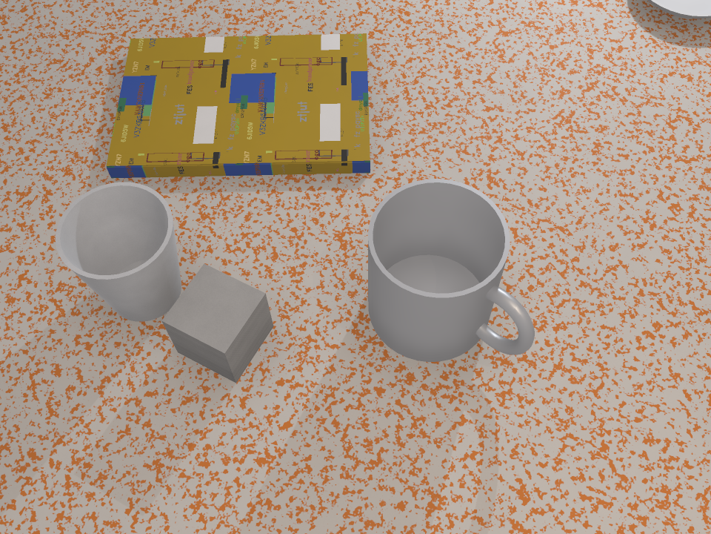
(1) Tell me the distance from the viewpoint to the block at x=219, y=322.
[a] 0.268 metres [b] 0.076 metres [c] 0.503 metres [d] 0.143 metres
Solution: c
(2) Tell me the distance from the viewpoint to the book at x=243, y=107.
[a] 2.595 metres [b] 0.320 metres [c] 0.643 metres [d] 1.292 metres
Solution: c
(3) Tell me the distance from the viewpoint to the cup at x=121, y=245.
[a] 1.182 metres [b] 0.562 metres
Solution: b
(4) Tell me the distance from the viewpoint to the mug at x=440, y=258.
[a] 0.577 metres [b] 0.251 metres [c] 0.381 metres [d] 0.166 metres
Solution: a
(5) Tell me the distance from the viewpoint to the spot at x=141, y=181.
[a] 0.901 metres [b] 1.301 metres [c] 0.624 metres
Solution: c
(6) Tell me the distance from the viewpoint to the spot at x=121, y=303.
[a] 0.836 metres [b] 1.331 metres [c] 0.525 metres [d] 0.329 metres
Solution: c
